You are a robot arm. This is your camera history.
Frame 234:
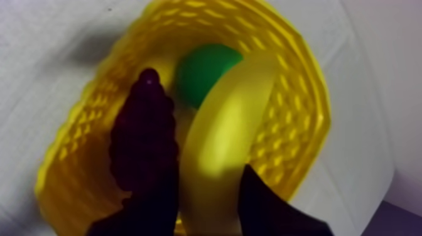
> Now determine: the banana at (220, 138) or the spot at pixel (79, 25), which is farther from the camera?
spot at pixel (79, 25)
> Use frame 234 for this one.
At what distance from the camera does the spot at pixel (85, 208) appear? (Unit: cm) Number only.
15.4
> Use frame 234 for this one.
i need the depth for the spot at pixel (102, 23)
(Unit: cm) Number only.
19.6
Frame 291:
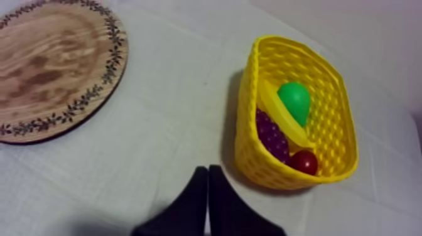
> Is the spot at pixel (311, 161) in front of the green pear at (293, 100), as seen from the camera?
Yes.
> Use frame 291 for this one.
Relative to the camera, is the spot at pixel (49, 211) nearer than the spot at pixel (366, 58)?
Yes.
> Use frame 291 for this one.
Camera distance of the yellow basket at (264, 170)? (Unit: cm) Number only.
27.3
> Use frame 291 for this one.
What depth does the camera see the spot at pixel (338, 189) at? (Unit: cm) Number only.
38.1
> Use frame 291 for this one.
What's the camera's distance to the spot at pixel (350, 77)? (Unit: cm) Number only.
55.3
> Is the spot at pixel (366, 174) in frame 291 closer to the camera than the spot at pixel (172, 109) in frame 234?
No.
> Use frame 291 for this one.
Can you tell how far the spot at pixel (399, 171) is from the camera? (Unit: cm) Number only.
47.4
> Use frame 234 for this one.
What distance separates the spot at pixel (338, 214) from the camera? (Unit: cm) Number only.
41.2
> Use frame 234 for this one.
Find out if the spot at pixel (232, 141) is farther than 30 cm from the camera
No.
